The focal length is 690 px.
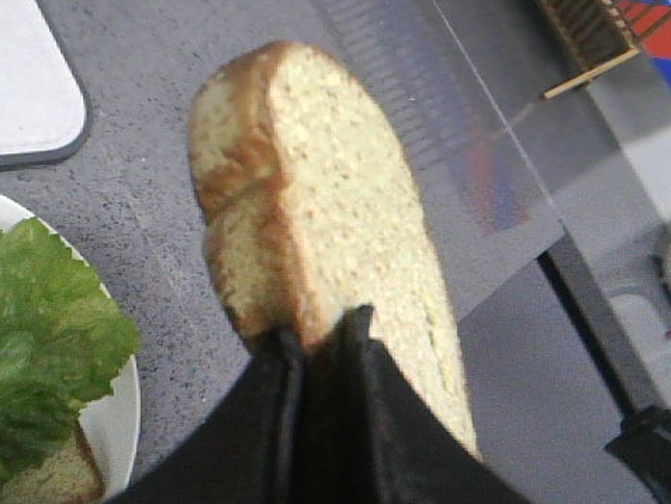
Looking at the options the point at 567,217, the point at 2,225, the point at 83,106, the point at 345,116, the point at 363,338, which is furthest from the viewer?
the point at 567,217

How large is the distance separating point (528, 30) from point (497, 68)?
336mm

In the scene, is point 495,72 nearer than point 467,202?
No

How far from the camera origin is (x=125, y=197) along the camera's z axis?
1.285 ft

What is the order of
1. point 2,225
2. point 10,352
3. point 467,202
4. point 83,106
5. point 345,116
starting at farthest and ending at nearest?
point 467,202
point 83,106
point 2,225
point 10,352
point 345,116

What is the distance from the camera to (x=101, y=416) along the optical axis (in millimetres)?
313

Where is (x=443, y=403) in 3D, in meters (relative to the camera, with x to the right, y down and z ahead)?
(0.026, 0.036, 0.165)

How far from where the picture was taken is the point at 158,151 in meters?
0.427

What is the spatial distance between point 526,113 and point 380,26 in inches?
14.71

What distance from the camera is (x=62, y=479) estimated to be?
0.908ft

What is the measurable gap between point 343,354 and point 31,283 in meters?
0.206

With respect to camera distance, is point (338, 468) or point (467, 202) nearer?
point (338, 468)

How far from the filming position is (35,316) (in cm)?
27.7

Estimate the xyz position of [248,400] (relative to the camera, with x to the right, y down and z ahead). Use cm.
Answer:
(-1.2, 2.0, 9.5)

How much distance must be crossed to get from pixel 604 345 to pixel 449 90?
42.3 centimetres

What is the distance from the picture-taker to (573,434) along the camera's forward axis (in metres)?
1.005

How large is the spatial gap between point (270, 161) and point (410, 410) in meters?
0.051

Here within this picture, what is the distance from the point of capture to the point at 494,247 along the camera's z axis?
0.748 metres

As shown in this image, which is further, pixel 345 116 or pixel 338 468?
pixel 345 116

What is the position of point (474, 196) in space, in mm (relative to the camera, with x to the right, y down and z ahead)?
(156, -62, 772)

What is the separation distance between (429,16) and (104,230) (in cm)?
69.0

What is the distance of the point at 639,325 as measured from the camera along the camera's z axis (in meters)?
1.017

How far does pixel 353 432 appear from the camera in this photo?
0.330ft
